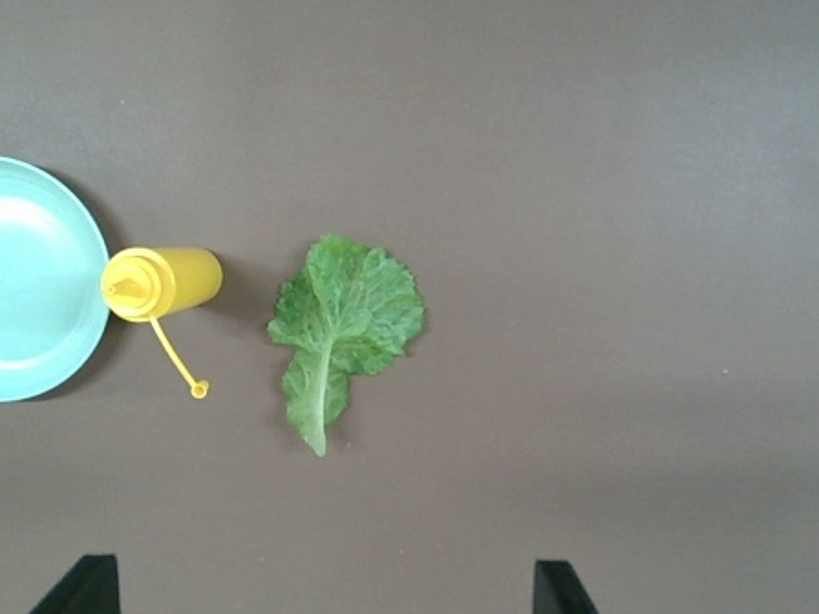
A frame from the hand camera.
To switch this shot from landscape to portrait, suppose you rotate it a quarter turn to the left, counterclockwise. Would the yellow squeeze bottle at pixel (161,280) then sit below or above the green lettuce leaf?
below
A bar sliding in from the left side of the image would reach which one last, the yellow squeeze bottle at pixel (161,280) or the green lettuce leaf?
the green lettuce leaf
